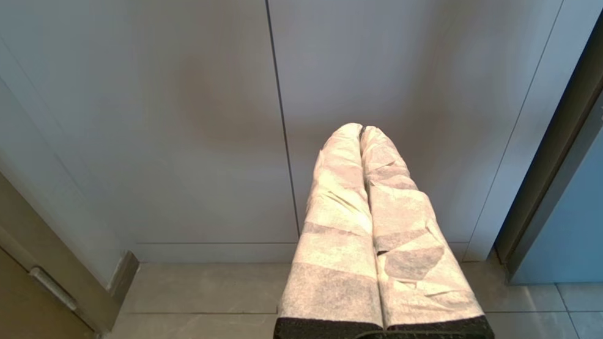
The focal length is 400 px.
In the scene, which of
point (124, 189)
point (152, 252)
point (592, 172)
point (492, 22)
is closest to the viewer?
point (492, 22)

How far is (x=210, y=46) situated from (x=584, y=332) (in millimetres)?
1101

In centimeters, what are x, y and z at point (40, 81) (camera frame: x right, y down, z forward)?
(-45.2, -15.4, 71.5)

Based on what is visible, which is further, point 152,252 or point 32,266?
point 152,252

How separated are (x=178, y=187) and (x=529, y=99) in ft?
2.460

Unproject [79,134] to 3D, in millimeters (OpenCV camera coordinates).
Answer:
(-435, -71, 804)

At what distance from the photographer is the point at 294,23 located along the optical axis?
0.630m

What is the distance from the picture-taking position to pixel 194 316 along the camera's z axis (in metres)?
1.063

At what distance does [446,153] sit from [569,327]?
0.599 meters

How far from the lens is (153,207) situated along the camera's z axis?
0.979m

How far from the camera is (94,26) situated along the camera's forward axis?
64.0cm

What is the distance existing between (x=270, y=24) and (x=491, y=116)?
1.476 feet

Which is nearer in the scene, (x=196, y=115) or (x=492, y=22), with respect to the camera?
(x=492, y=22)

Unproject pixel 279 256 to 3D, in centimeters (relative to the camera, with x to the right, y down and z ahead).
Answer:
(-6.5, 24.1, 113.6)

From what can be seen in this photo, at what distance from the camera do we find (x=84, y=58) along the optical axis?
681 mm

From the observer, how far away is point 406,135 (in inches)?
31.21

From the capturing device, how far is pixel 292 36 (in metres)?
0.647

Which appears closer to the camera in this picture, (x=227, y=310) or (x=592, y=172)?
(x=592, y=172)

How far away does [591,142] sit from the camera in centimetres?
69.2

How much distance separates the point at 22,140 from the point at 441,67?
0.753 m

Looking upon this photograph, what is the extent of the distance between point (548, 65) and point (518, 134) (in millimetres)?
159

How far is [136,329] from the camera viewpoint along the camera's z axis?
104.4 centimetres

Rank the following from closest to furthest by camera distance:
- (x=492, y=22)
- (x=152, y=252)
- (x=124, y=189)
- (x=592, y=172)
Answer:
(x=492, y=22) < (x=592, y=172) < (x=124, y=189) < (x=152, y=252)
